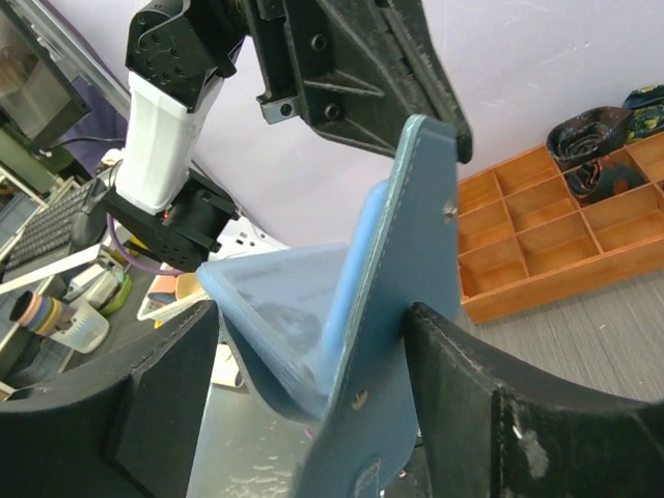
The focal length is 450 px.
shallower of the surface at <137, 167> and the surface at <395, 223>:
the surface at <395, 223>
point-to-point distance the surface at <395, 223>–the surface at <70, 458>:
3.5 inches
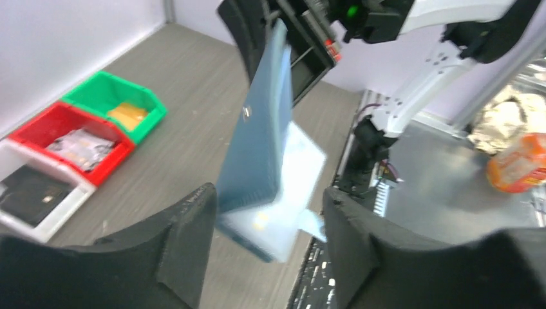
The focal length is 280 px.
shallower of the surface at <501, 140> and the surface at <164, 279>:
the surface at <164, 279>
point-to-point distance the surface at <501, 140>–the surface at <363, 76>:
16.7 inches
